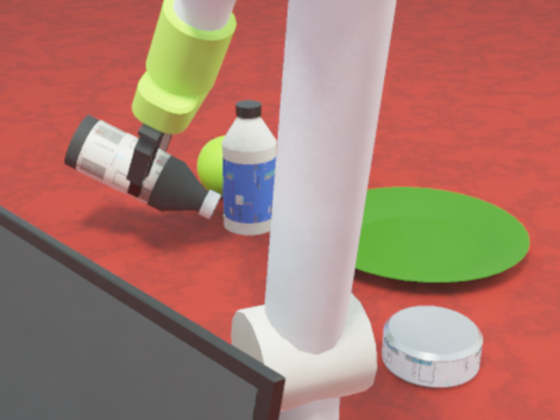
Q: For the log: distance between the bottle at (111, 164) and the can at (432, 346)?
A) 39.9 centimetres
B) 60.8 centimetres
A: A
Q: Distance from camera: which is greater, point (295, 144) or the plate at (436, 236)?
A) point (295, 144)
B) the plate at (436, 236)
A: B
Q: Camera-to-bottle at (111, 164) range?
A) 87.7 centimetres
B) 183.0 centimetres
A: A
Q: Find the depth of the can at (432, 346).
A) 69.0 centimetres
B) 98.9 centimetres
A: A
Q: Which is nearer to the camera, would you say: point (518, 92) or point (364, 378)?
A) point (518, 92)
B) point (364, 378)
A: B
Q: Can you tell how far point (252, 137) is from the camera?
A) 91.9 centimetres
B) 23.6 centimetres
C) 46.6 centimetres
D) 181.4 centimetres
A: A
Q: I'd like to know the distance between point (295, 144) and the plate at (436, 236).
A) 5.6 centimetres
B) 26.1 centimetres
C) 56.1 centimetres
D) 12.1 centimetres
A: C
